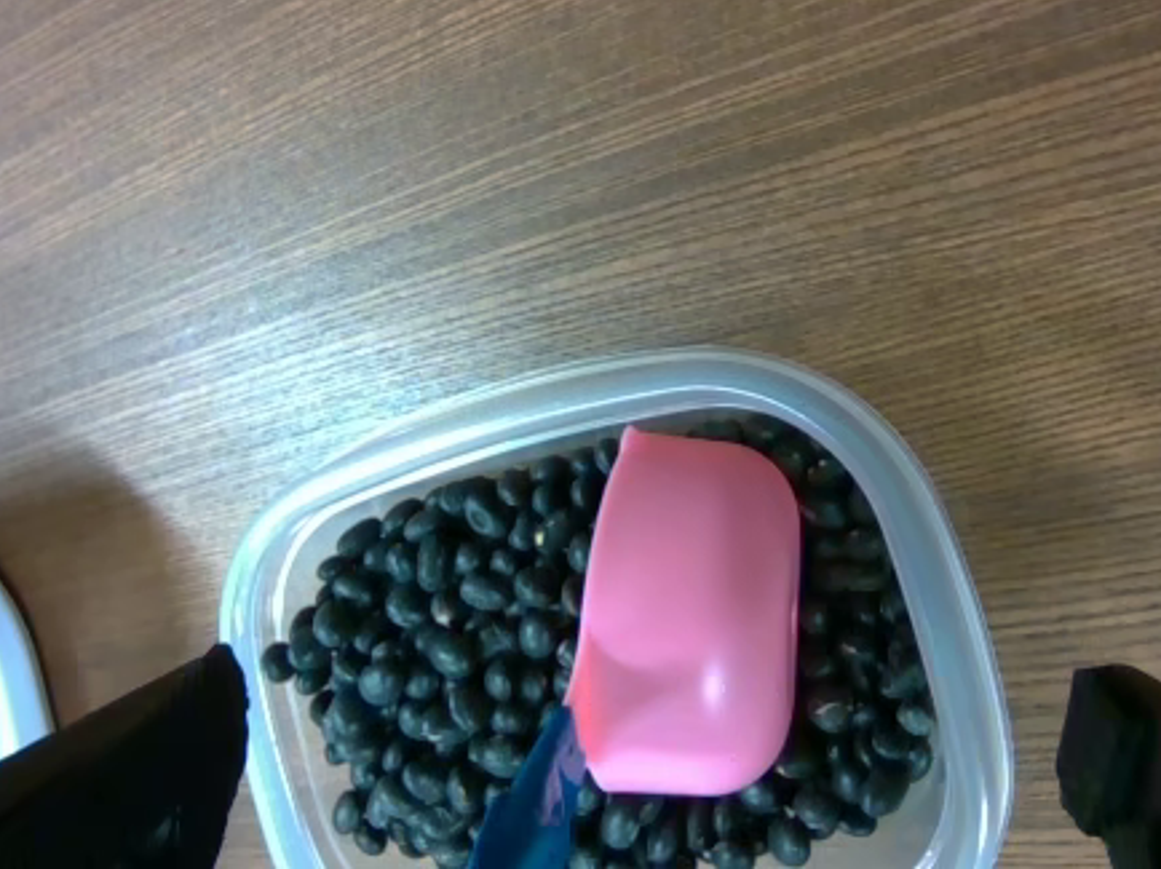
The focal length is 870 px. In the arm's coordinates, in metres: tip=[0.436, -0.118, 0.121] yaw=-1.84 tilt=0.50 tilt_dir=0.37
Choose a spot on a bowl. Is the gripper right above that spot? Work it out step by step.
Bowl: pixel (525, 418)
Going straight down, the gripper lands at: (797, 552)
Gap right in the image ≈ -0.053 m
Gap up in the image ≈ 0.025 m
Image right, in the arm's axes = (cos(yaw), sin(yaw)) = (cos(-1.84), sin(-1.84)) = (-0.266, -0.964)
Image up, in the arm's axes = (-sin(yaw), cos(yaw)) = (0.964, -0.266)
Move = gap right × image right + gap up × image up = -0.053 × (-0.266, -0.964) + 0.025 × (0.964, -0.266) = (0.038, 0.044) m
Target = tip + move = (0.436, -0.118) + (0.038, 0.044) = (0.474, -0.074) m
Length of the move = √(0.038² + 0.044²) = 0.058 m
Lined up (within 0.02 m)? 0.058 ≥ 0.02, so no
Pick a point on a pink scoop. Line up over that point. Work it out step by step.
Pink scoop: pixel (686, 653)
Going straight down, the gripper lands at: (797, 552)
Gap right in the image ≈ -0.016 m
Gap up in the image ≈ -0.016 m
Image right, in the arm's axes = (cos(yaw), sin(yaw)) = (cos(-1.84), sin(-1.84)) = (-0.266, -0.964)
Image up, in the arm's axes = (-sin(yaw), cos(yaw)) = (0.964, -0.266)
Move = gap right × image right + gap up × image up = -0.016 × (-0.266, -0.964) + (-0.016) × (0.964, -0.266) = (-0.011, 0.020) m
Target = tip + move = (0.436, -0.118) + (-0.011, 0.020) = (0.425, -0.098) m
Length of the move = √((-0.011)² + 0.020²) = 0.023 m
Lined up before the move (within 0.02 m)? 0.023 ≥ 0.02, so no
